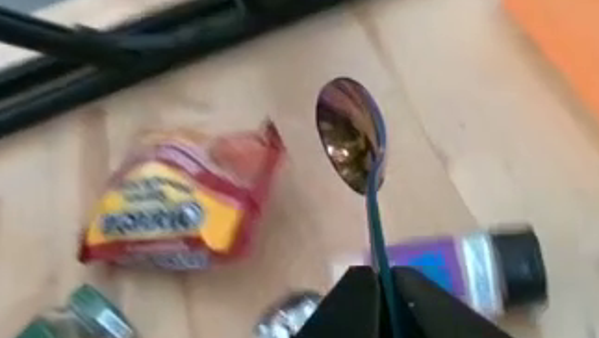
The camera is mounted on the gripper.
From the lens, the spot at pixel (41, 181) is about 50 centimeters away.
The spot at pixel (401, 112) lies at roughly 45 centimeters from the camera.
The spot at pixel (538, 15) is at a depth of 44 centimeters.
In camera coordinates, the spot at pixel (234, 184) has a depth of 38 centimeters.
